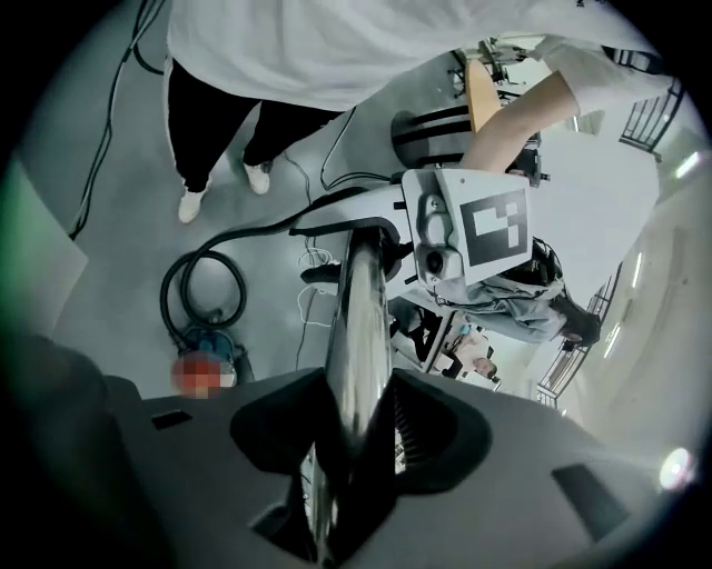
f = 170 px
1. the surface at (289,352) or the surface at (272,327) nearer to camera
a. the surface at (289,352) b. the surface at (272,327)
b. the surface at (272,327)
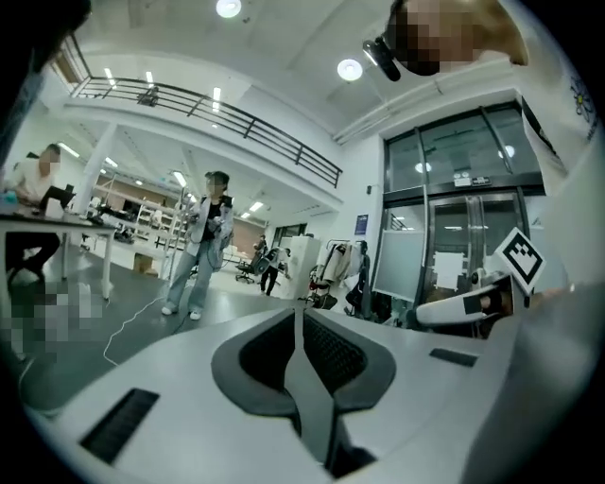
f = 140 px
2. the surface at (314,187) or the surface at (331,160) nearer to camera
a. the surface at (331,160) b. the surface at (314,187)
b. the surface at (314,187)
